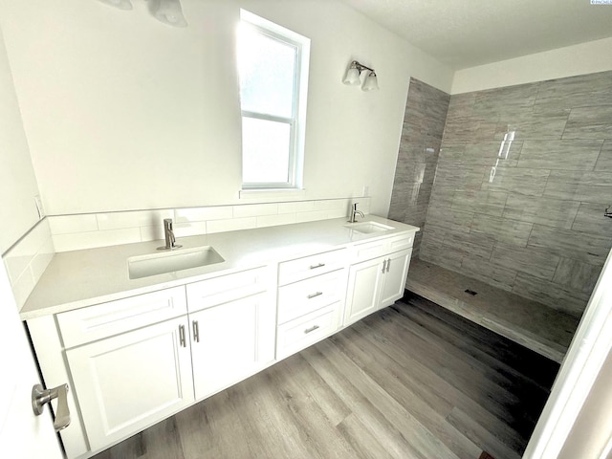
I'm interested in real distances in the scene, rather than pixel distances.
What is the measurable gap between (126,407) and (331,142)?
7.26ft

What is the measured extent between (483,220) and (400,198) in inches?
40.4

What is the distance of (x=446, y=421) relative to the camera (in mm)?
1434

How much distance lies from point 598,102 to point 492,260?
1.72 meters

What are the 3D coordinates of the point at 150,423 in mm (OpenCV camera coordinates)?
(-785, 978, 1213)

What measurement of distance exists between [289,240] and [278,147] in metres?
0.83

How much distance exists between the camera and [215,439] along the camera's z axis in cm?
127

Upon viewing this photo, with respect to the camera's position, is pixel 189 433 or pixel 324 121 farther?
pixel 324 121

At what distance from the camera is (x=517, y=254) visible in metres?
2.71

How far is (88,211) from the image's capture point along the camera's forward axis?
4.32ft

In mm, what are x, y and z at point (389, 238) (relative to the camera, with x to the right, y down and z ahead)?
(731, 79, 2098)

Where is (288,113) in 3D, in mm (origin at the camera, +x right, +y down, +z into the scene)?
(-146, -961, 1987)

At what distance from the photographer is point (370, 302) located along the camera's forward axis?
7.24 ft

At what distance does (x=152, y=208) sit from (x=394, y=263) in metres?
2.00

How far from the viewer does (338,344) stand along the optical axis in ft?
6.47

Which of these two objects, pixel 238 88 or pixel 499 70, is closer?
pixel 238 88

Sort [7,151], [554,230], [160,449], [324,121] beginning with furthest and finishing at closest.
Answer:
[554,230]
[324,121]
[160,449]
[7,151]

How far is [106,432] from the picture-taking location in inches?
43.4

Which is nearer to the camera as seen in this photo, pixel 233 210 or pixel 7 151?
pixel 7 151

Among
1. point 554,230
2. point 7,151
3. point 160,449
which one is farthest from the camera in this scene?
point 554,230

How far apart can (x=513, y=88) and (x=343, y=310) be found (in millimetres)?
2960

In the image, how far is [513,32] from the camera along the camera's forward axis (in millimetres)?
2061

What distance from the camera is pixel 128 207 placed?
1.42 m
